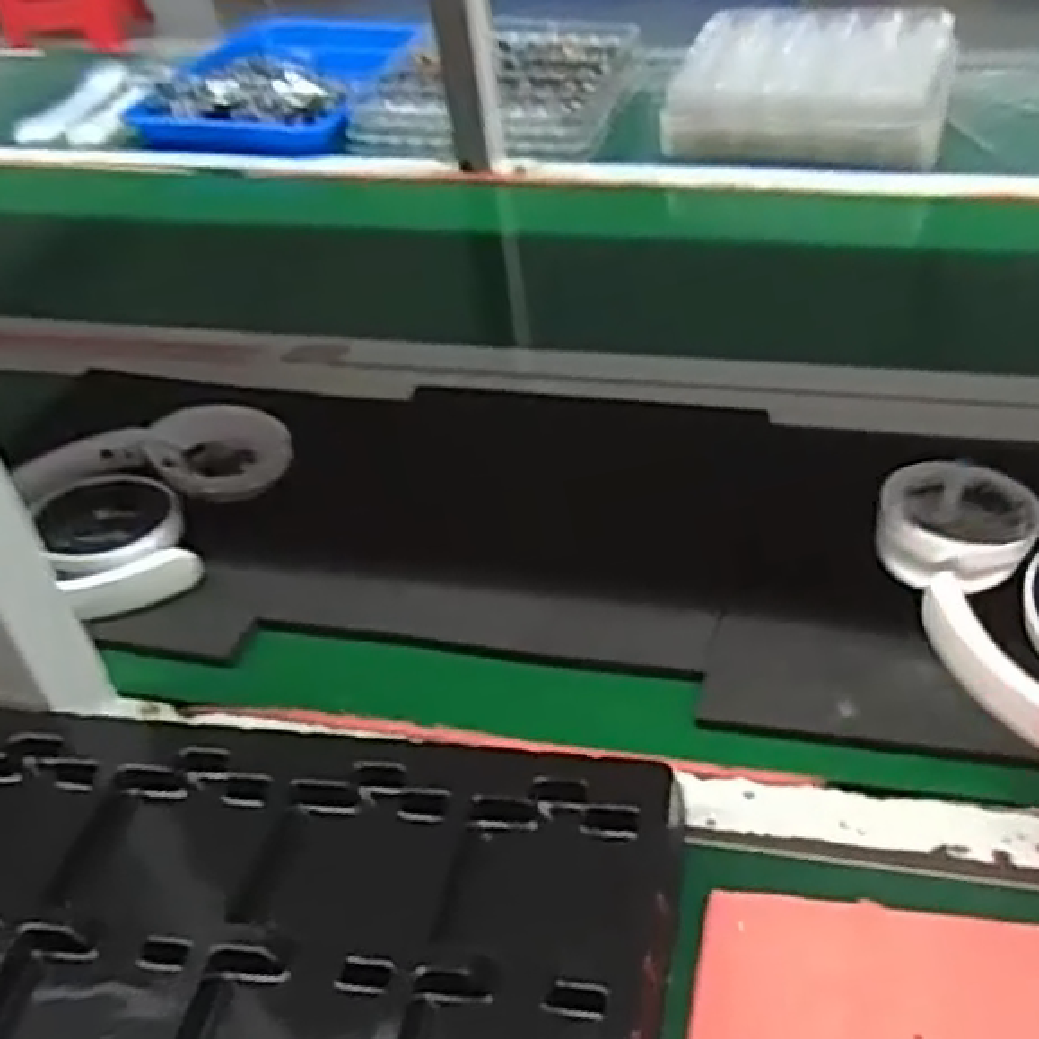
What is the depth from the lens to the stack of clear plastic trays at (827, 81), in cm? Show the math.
Edges: (666, 85), (950, 96)
Actual size parallel to the image plane ≈ 29.0 cm
Size in the image = sqrt((950 - 666)^2 + (96 - 85)^2) = 284 px
Focal length ≈ 1180 px
Depth = focal length * actual size / size in the image = 1180 * 29.0 / 284 = 120.5 cm
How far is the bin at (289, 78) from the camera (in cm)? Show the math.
Edges: (125, 124), (419, 30)
Actual size parallel to the image plane ≈ 34.7 cm
Size in the image = sqrt((419 - 125)^2 + (124 - 30)^2) = 309 px
Depth = focal length * actual size / size in the image = 1180 * 34.7 / 309 = 132.5 cm
